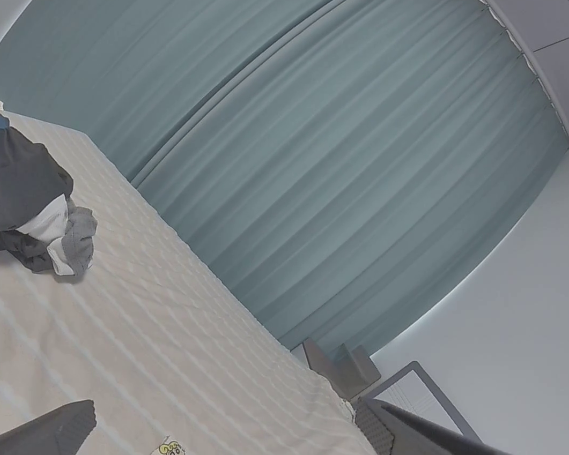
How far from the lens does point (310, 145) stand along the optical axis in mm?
1454

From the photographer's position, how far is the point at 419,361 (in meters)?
1.37

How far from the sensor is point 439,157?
1539mm

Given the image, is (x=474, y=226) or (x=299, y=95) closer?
(x=299, y=95)

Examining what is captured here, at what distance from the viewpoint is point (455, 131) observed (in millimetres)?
1533

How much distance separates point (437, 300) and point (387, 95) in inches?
48.38

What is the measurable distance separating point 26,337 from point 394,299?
1.74 metres

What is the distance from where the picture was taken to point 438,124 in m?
1.52

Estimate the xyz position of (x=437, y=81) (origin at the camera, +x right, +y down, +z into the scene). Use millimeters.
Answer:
(913, -853, 1490)

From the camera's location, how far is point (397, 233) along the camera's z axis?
1.56m

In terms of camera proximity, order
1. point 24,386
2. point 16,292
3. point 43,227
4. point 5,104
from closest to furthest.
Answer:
1. point 24,386
2. point 16,292
3. point 43,227
4. point 5,104

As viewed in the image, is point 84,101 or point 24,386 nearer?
point 24,386

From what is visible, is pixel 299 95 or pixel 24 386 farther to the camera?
pixel 299 95

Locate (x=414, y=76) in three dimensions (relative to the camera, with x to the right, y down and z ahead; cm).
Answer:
(75.5, -85.5, 147.2)

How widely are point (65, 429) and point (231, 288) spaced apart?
148.5 centimetres

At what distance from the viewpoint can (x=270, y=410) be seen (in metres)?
0.69

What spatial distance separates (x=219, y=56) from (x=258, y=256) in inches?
43.36

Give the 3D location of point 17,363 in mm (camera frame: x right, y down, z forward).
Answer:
(-330, 166, 217)

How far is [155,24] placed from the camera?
129.4 centimetres

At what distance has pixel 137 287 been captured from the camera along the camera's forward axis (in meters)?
0.60

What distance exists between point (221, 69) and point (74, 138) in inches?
32.44

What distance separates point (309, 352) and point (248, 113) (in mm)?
1361

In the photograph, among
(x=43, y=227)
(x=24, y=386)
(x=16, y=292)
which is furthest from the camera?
(x=43, y=227)
